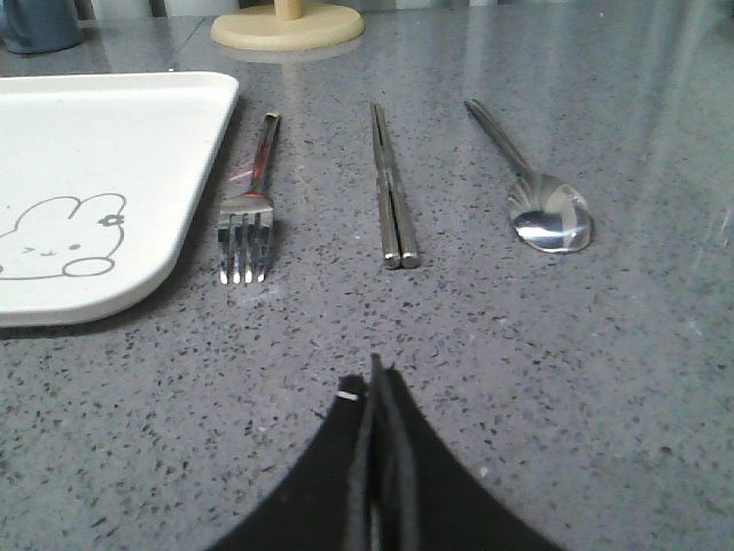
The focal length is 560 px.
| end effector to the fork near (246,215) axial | 5.6 inches |
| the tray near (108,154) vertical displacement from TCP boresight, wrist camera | 0.5 inches up |
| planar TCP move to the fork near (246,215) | 2.2 inches left / 0.1 inches up |
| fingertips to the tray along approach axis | 9.1 inches |
